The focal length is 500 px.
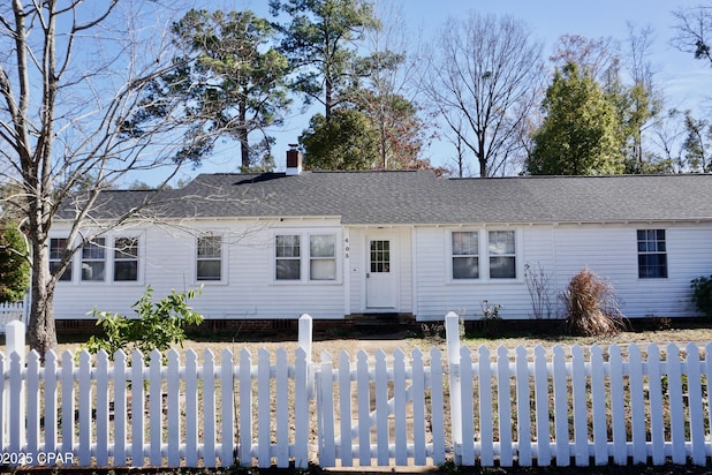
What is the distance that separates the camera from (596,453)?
14.4 ft

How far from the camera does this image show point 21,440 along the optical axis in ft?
14.9

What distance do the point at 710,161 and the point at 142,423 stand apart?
40260 millimetres

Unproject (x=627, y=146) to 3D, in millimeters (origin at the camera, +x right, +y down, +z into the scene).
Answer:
(17516, -5837, 32158)

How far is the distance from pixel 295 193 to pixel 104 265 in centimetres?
607

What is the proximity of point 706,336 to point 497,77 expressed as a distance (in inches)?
913

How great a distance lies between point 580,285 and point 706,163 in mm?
29209

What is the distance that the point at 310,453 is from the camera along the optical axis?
15.8 feet

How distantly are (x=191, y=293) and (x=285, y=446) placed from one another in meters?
2.45

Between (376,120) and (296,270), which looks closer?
(296,270)

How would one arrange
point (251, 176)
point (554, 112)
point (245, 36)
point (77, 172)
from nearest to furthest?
point (77, 172), point (245, 36), point (251, 176), point (554, 112)

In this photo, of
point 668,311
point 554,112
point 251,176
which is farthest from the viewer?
point 554,112

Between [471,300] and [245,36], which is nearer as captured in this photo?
[245,36]

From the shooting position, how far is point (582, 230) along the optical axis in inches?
553

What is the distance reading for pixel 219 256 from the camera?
48.3 feet

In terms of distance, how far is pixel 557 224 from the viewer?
45.7 feet

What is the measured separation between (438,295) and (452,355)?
9642 millimetres

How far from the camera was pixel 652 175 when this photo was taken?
691 inches

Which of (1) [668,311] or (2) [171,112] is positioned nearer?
(2) [171,112]

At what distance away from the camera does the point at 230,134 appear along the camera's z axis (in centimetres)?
839

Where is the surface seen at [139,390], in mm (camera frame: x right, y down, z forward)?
(-1904, 1346, 4435)

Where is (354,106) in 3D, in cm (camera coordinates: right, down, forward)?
(-10, -763, 2916)

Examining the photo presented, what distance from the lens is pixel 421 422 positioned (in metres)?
4.38
